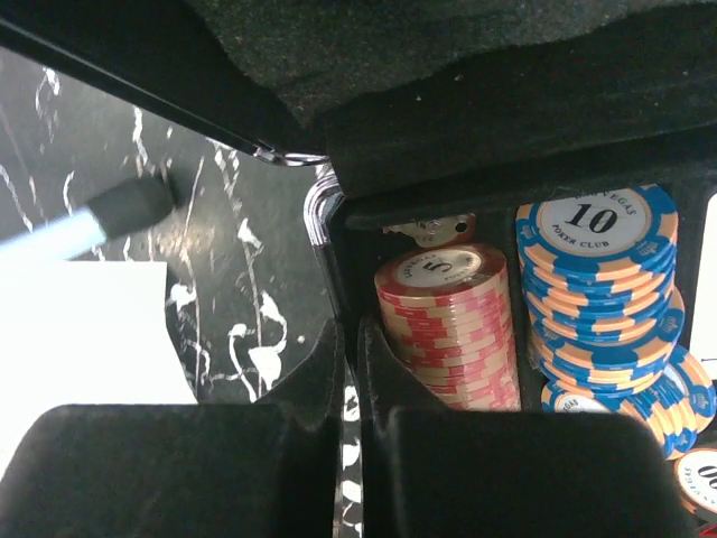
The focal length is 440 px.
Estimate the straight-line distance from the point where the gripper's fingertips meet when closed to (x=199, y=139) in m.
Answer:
0.089

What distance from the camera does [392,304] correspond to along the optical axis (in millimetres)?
122

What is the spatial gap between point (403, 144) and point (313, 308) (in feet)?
0.321

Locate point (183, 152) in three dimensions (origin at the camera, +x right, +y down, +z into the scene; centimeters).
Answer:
(-6.5, -4.5, 16.2)

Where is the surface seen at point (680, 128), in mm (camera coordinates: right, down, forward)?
(65, -29, 88)

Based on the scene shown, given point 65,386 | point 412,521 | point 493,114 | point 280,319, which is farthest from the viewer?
point 65,386

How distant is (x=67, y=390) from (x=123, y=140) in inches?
5.67

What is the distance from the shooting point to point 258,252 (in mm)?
175

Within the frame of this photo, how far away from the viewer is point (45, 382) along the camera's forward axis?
0.229 meters

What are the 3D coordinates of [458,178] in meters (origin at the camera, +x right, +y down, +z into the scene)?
(0.023, -0.022, 0.103)

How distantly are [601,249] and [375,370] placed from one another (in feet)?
0.223

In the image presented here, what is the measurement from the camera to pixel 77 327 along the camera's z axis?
207mm

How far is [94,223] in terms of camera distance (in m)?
0.149

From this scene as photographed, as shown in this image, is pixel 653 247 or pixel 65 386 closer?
pixel 653 247

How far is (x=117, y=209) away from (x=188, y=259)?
36 mm

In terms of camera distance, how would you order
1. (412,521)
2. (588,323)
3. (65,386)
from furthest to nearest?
(65,386)
(588,323)
(412,521)

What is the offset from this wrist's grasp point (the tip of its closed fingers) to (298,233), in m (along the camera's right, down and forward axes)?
(-0.022, -0.035, 0.019)

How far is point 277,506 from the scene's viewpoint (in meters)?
0.032

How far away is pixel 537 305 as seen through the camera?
0.131 metres

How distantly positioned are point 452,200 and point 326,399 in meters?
0.053

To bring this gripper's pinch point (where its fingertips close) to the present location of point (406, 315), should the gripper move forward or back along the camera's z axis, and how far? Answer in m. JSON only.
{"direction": "back", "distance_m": 0.029}

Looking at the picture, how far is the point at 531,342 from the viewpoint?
145mm

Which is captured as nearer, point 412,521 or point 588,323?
point 412,521

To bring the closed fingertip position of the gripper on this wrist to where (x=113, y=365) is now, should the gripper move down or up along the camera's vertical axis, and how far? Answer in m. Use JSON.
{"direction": "down", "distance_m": 0.026}

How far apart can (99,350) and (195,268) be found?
0.075m

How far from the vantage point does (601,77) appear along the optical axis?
0.293 feet

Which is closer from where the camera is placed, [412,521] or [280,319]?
[412,521]
